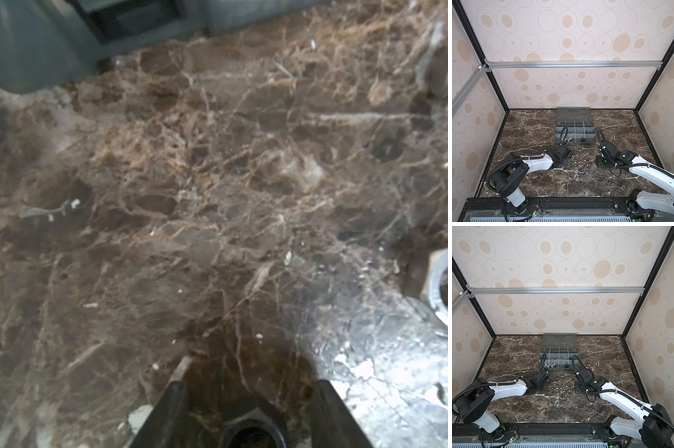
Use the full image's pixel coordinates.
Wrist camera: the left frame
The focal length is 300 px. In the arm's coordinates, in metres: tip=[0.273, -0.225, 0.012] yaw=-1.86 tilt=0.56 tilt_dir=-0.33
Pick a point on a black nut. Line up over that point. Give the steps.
Black nut: pixel (252, 444)
Going straight down, the gripper lands at: (249, 398)
Offset right in the image: about 0.001 m
Offset up in the image: about -0.015 m
Image right, in the arm's axes = (cos(yaw), sin(yaw)) = (cos(-1.86), sin(-1.86)) = (-0.285, -0.958)
Image up, in the arm's axes = (-sin(yaw), cos(yaw)) = (0.958, -0.285)
Move = offset right * image right + offset up * image up = 0.001 * (-0.285, -0.958) + (-0.015) * (0.958, -0.285) = (-0.015, 0.003) m
Goal = tip + move = (0.273, -0.225) + (-0.015, 0.003) = (0.258, -0.222) m
Length of the move = sqrt((-0.015)^2 + 0.003^2) = 0.015 m
Lined up to begin with (within 0.02 m)? 0.015 < 0.02, so yes
